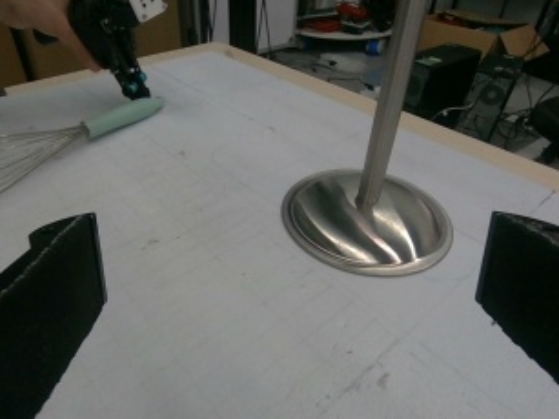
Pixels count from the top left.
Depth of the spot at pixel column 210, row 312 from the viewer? Roughly 26.7 cm from the viewpoint.
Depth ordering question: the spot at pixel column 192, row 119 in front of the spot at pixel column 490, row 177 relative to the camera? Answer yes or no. No
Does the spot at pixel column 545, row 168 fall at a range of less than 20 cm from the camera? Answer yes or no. No
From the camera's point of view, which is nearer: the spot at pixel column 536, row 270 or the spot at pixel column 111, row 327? The nearer one is the spot at pixel column 536, row 270.
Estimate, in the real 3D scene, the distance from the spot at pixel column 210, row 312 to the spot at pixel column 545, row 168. 39.0 cm
